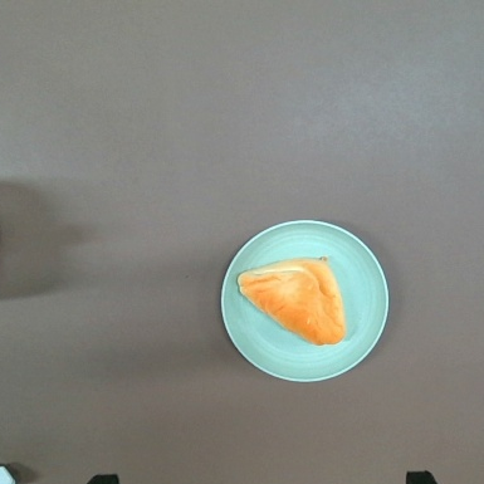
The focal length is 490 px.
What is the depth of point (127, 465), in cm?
65.9
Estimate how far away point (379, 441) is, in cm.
64.8
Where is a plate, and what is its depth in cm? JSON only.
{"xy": [269, 346], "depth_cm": 60.4}
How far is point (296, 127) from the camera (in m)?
0.55
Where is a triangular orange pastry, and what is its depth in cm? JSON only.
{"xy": [297, 292], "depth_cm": 55.3}
